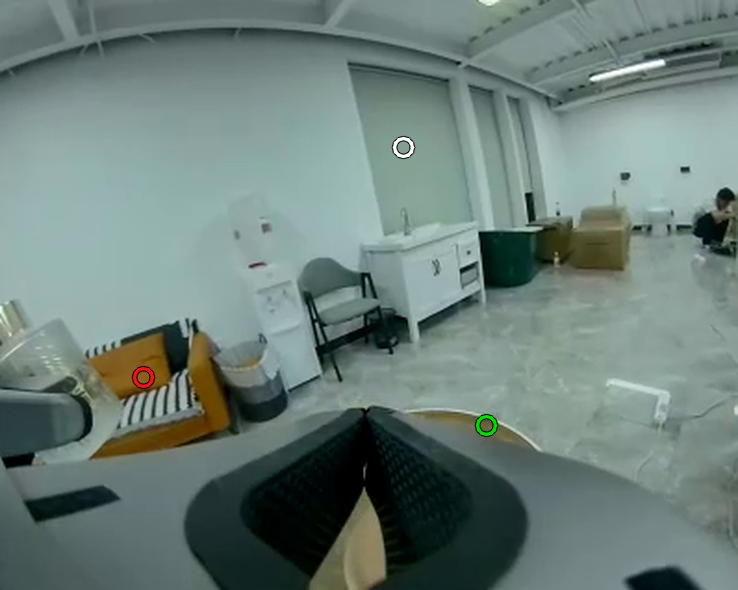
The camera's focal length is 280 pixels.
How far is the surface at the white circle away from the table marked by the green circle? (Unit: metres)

2.74 m

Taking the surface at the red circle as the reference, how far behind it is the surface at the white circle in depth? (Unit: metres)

1.34 m

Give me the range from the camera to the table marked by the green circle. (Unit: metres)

0.70 m

